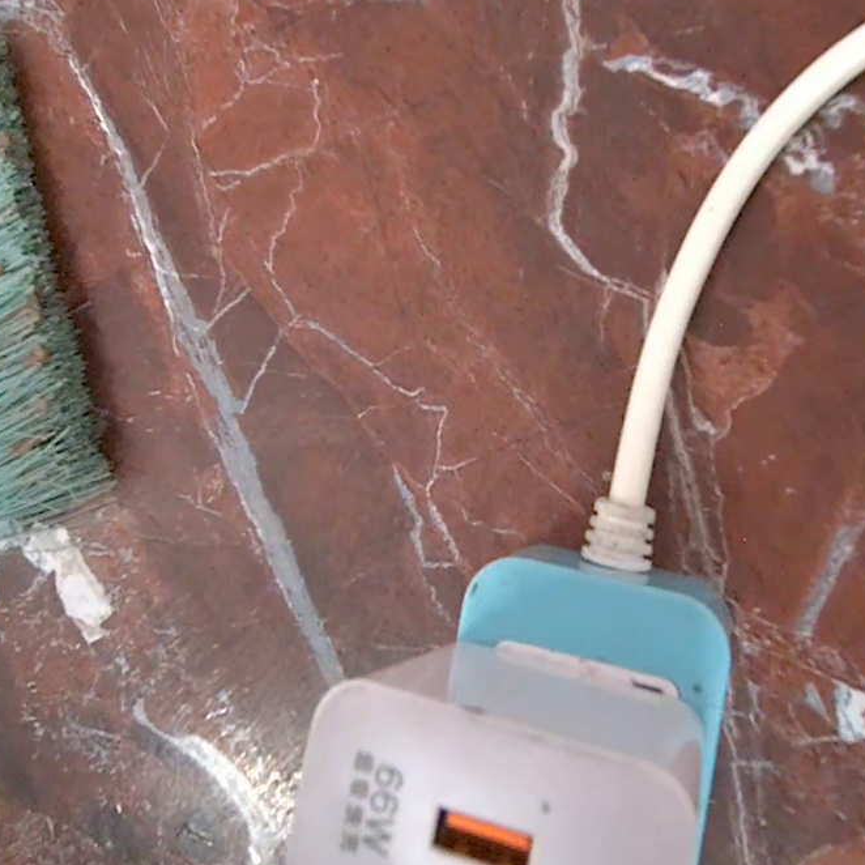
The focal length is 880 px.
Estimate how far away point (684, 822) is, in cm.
10.4
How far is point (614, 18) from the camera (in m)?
0.198
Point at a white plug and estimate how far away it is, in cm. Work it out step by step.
Location: (497, 808)
Opposite edges: (301, 779), (691, 862)
Size in the image = √((691 − 301)² + (862 − 779)²) = 399 px
Physical size ≈ 5.0 cm
Distance = focal length × physical size / size in the image = 880 × 5.0 / 399 = 11.0 cm
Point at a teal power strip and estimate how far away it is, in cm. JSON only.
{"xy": [549, 600], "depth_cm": 16.0}
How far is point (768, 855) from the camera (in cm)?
17.5
